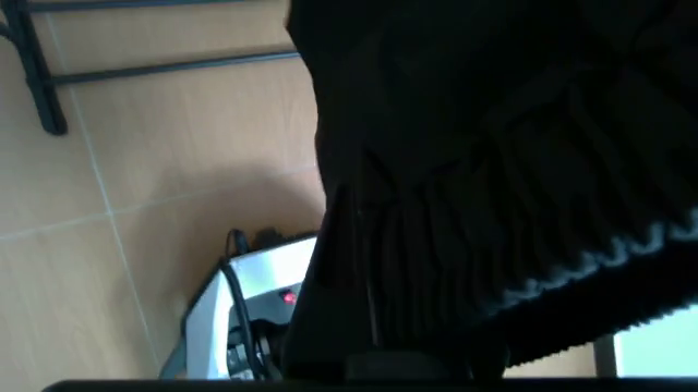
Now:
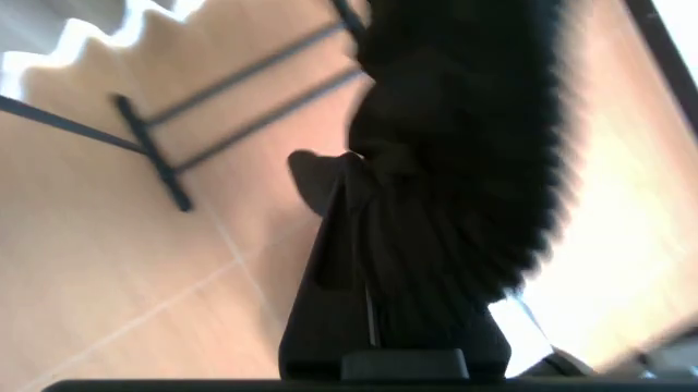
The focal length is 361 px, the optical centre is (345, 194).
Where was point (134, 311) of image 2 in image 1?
out of view
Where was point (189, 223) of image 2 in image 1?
[55, 151]
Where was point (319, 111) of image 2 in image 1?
[260, 75]
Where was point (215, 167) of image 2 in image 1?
[113, 94]
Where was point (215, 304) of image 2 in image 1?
[59, 258]
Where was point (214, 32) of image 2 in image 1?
out of view
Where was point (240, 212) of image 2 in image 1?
[129, 158]
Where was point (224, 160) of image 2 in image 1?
[127, 90]
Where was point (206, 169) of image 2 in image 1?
[100, 93]
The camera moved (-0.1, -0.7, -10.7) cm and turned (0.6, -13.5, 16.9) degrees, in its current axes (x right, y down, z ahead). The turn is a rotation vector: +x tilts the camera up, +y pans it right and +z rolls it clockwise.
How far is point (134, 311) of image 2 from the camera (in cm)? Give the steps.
In image 1: out of view, so can't triangulate
Depth ≈ 108.1 cm
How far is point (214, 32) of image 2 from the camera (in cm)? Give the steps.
In image 1: out of view, so can't triangulate
Depth ≈ 113.4 cm
